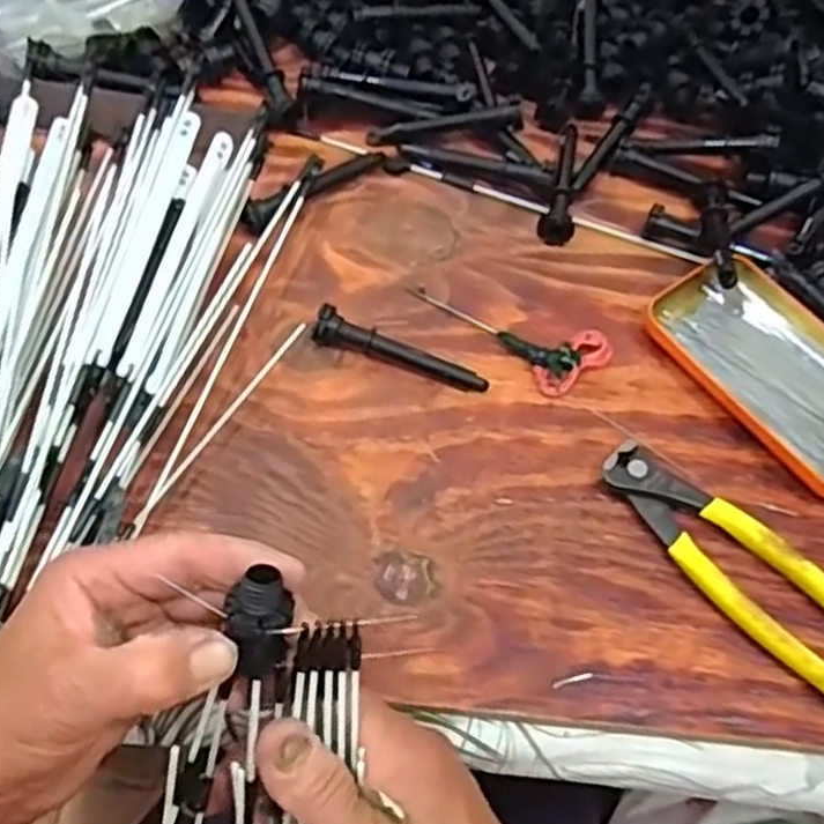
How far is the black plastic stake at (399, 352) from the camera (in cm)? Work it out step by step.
Edge pixels: (317, 313), (484, 392)
True size ≈ 9.5 cm
Size in pixels = √((484 - 317)² + (392 - 313)²) = 185 px
Focal length ≈ 870 px
Depth = focal length · true size / size in pixels = 870 · 9.5 / 185 = 44.7 cm
